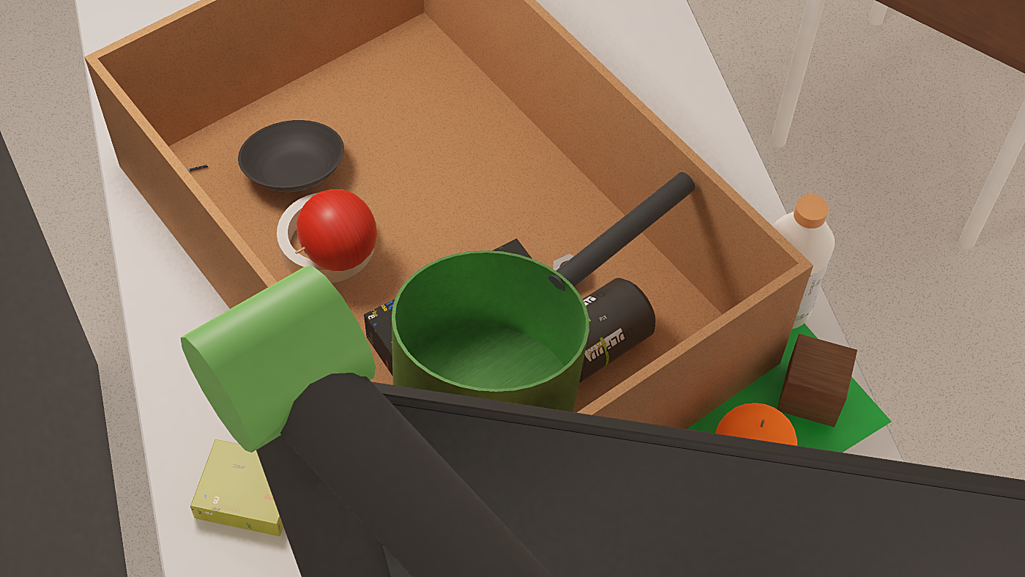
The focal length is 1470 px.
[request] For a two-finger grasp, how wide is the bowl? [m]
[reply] The bowl: about 0.1 metres.
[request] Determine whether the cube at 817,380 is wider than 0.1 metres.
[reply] No
